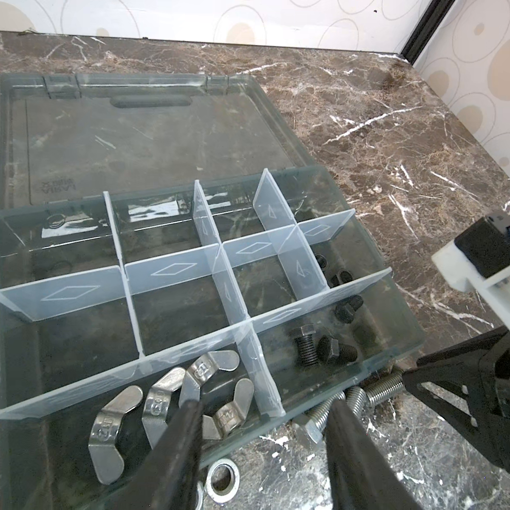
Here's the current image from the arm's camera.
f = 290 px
If this photo were printed mirror-reversed across a two-page spread, which page would the lid be on, right or left?
right
To tow the lid further from the centre of the photo, which side of it should the rope be tied to, left or right?
left
